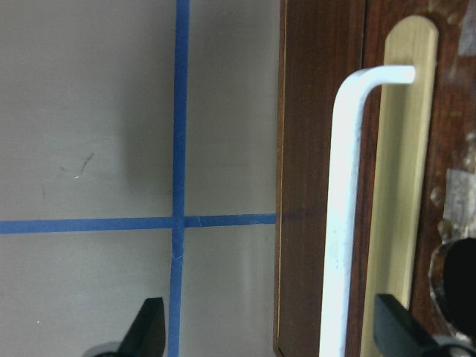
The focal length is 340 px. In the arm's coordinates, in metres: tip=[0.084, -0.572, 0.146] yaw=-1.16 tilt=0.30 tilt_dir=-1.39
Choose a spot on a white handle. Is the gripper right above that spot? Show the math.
White handle: at (352, 93)
Spot straight below the gripper: (206, 217)
Offset right in the image ≈ 0.034 m
Offset up in the image ≈ 0.094 m
Image right, in the arm's axes = (cos(yaw), sin(yaw)) = (cos(-1.16), sin(-1.16)) = (0.399, -0.917)
Image up, in the arm's axes = (-sin(yaw), cos(yaw)) = (0.917, 0.399)
Move = offset right · image right + offset up · image up = 0.034 · (0.399, -0.917) + 0.094 · (0.917, 0.399) = (0.100, 0.006) m
New position = tip + move = (0.084, -0.572) + (0.100, 0.006) = (0.184, -0.566) m
Length of the move = √(0.100² + 0.006²) = 0.100 m
Lined up (within 0.02 m)? 0.100 ≥ 0.02, so no
